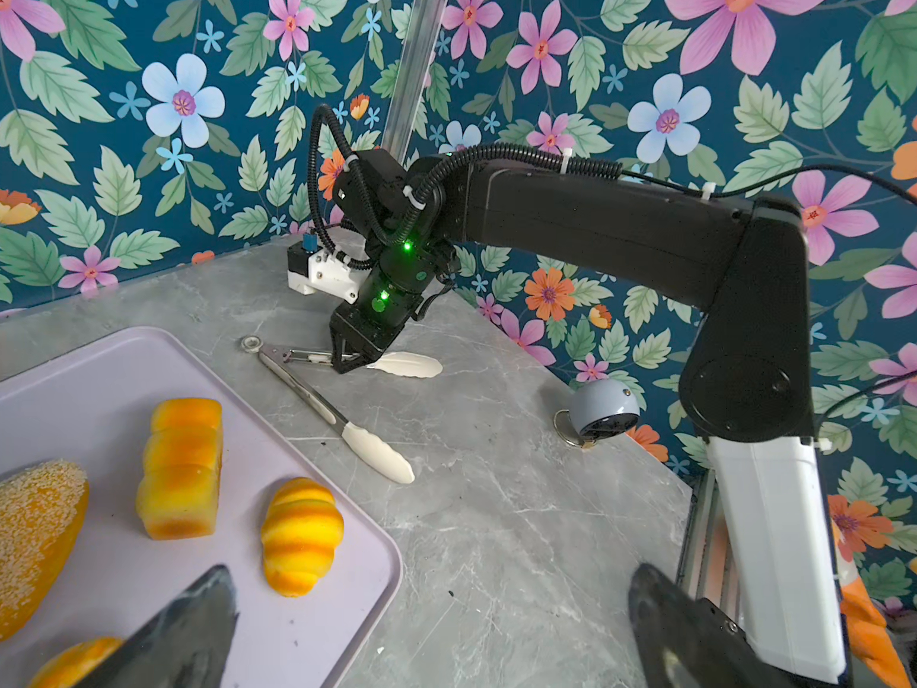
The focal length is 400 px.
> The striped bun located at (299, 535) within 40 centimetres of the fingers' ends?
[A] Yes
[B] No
[A]
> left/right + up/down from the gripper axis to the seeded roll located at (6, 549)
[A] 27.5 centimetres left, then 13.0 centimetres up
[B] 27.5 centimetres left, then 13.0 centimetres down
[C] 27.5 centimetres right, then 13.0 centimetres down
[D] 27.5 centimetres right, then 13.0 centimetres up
[B]
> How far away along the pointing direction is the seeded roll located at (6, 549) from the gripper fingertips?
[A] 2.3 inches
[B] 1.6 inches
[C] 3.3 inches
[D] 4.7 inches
[D]
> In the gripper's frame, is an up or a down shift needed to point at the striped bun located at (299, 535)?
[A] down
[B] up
[A]
